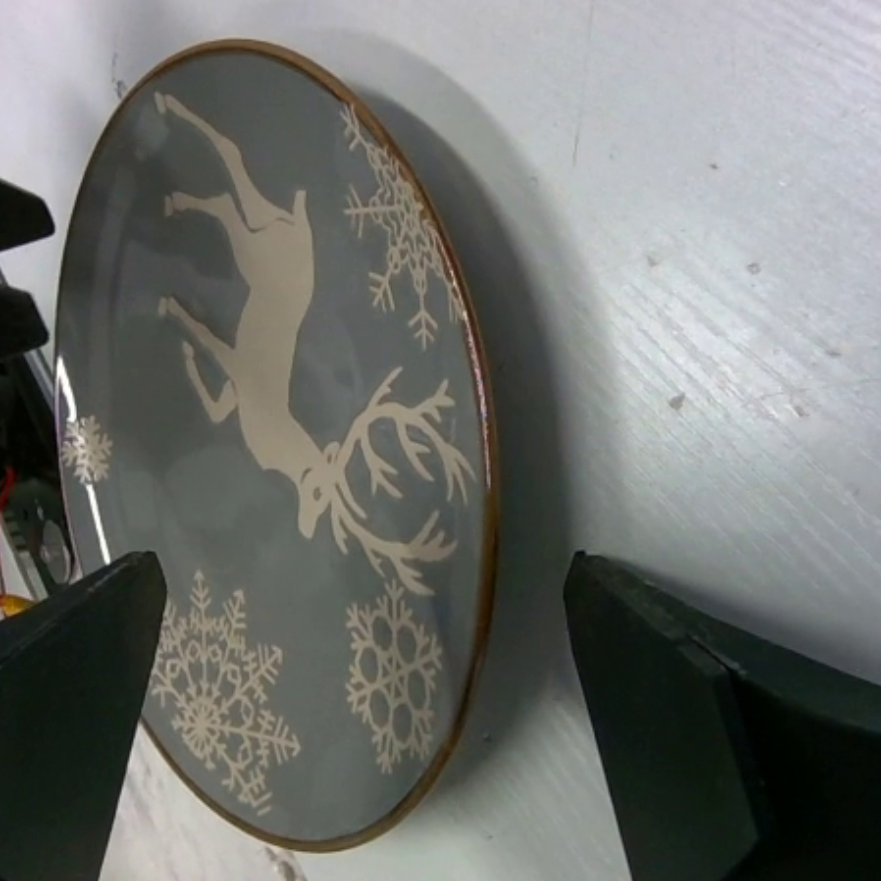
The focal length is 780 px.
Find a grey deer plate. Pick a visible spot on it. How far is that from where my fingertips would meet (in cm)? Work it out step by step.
Where the fingertips would meet: at (360, 570), depth ≈ 14.9 cm
Grey deer plate: at (277, 426), depth ≈ 20.9 cm
Forward = object depth - fingertip depth = 20.9 - 14.9 = 6.0 cm
Right of the fingertips ≈ -2.2 cm
Down from the fingertips ≈ -3.0 cm
Total distance = √(forward² + right² + down²) = √(6.0² + (-2.2)² + (-3.0)²) = 7.1 cm
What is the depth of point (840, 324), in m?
0.111
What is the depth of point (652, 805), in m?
0.103
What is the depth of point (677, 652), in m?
0.093
